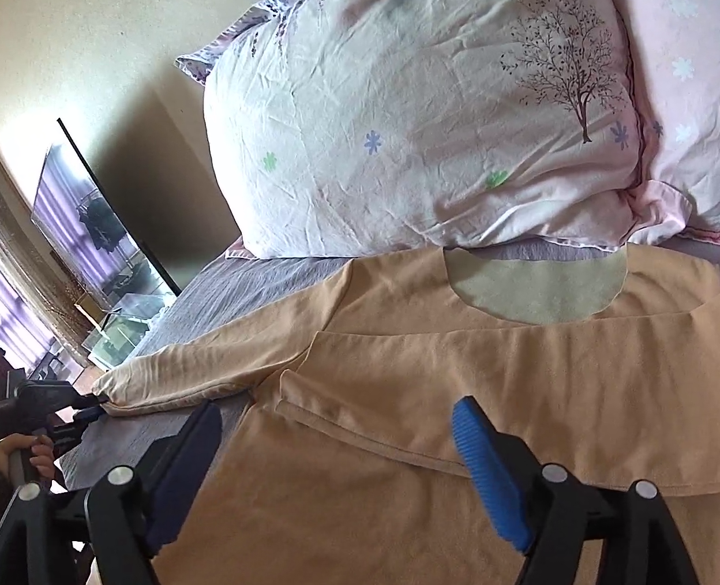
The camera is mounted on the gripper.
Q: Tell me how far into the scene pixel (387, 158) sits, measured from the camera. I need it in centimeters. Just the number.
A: 30.9
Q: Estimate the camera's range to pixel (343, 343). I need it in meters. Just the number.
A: 0.304
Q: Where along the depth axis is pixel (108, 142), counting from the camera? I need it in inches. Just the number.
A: 29.3
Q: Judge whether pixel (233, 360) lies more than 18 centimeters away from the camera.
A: Yes
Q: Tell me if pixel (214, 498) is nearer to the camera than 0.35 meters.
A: Yes
